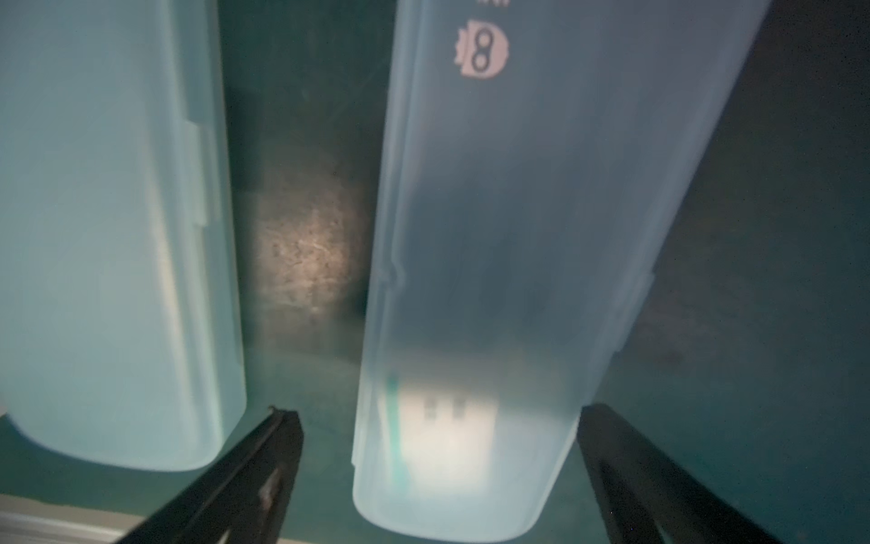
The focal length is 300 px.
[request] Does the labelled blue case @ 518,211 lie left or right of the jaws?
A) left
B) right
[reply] B
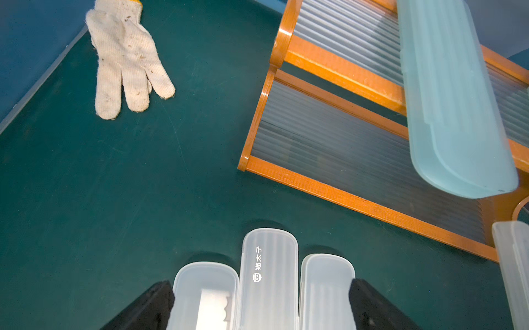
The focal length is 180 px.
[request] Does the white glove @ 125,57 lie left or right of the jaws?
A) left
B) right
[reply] A
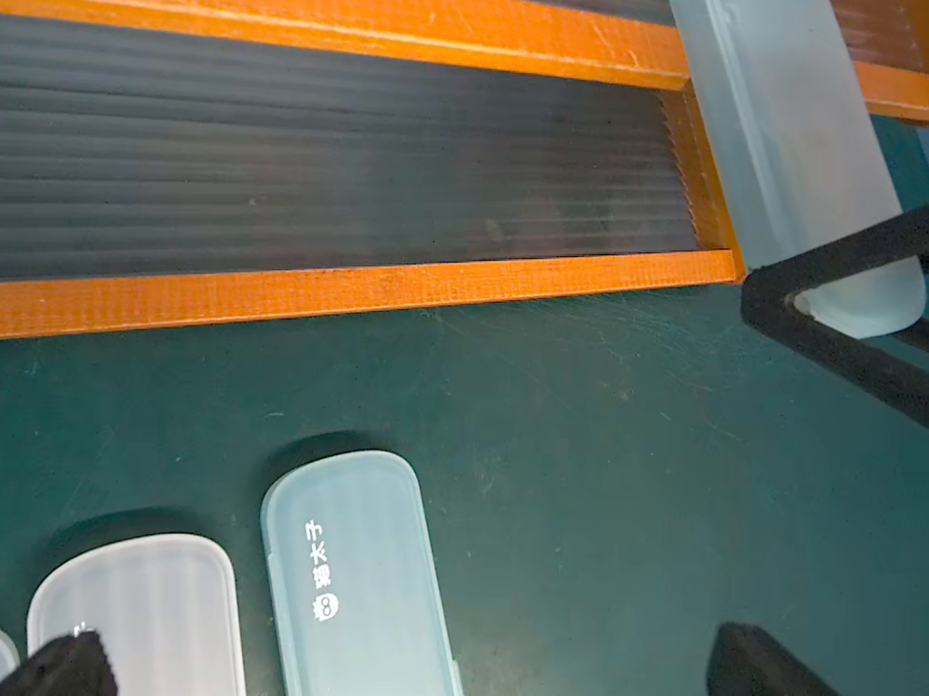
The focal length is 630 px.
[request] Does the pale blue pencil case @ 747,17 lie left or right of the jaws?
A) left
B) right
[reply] B
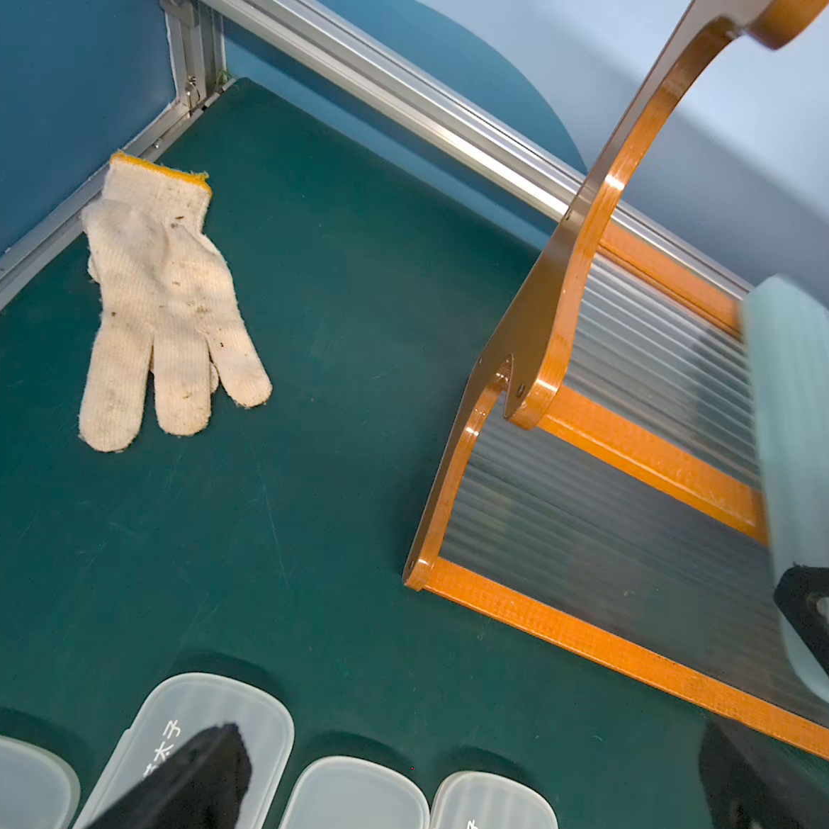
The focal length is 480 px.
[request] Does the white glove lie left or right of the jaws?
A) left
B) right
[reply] A
